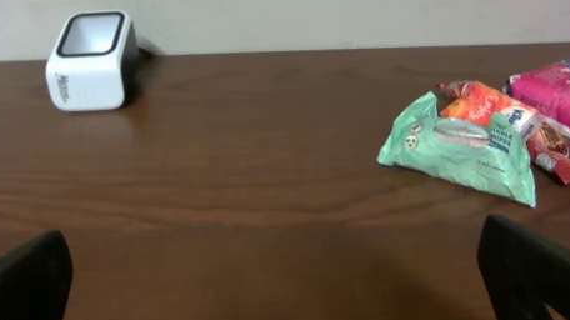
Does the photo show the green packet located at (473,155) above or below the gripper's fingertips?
The green packet located at (473,155) appears above the gripper's fingertips in the photo.

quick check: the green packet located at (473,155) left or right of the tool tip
For the green packet located at (473,155), it's right.

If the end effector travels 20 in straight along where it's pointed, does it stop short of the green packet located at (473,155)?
No.

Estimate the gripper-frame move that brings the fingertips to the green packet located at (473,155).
Move the gripper 6.7 in to the right, 3.9 in down and 8.5 in forward.

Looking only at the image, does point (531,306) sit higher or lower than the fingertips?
In the image, point (531,306) appears lower than the fingertips.

